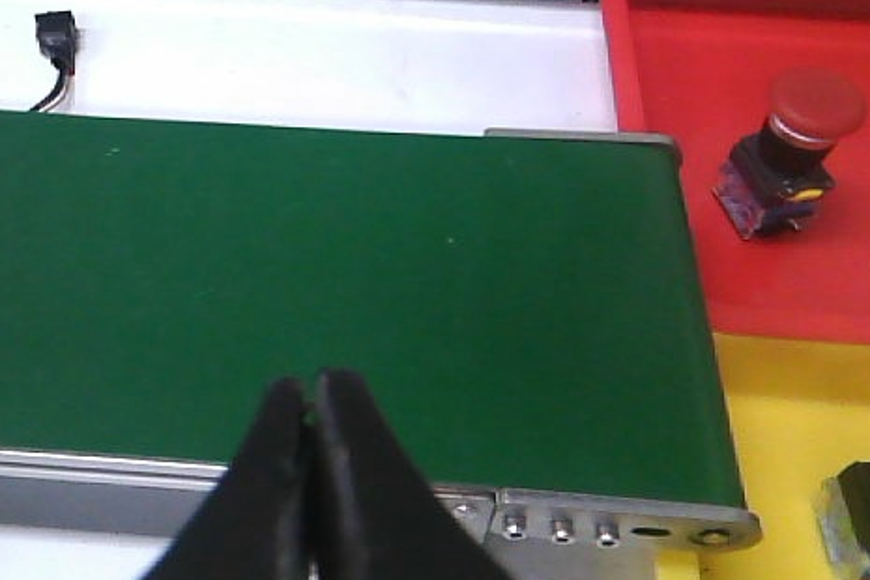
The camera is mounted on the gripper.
### Would the hand remain short of the yellow tray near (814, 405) following a 10 centimeters forward move along its axis? Yes or no?
yes

### how far do the fingers have to go forward to get to the red button
Close to 26.7 centimeters.

### Could you work out how far sideways the hand must move to line up with the red button?
About 20.1 centimeters to the right, I think.

### From the jaws, how far left or right is the yellow tray?
About 19.9 centimeters to the right, I think.

